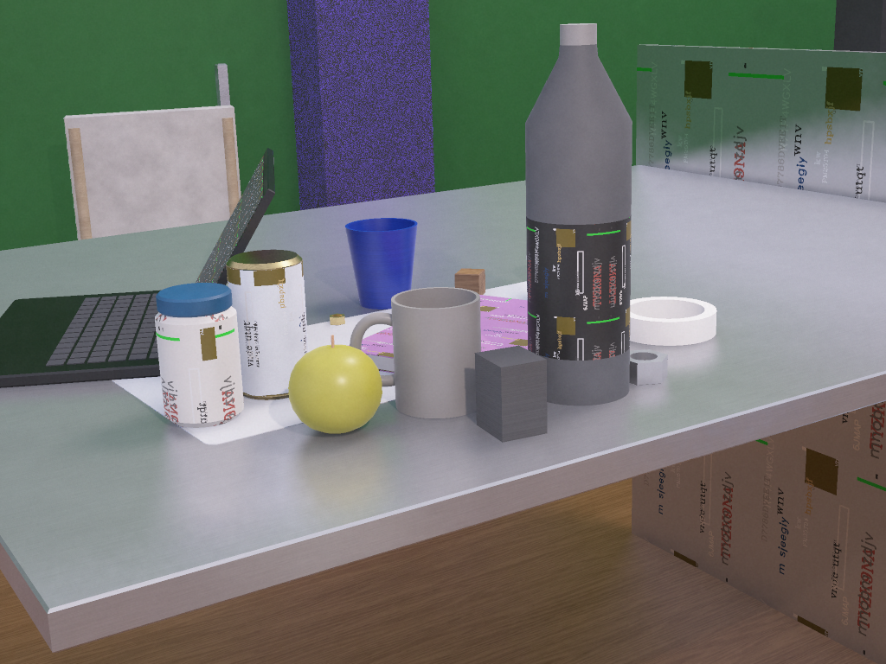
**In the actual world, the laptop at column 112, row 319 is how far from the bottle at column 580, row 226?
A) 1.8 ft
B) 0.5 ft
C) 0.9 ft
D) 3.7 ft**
A

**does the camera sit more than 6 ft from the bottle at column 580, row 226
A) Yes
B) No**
B

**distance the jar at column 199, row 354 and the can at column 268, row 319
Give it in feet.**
0.3 ft

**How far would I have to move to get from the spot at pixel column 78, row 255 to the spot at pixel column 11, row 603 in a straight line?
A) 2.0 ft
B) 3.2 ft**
B

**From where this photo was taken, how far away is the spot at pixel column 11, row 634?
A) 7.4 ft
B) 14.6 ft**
A

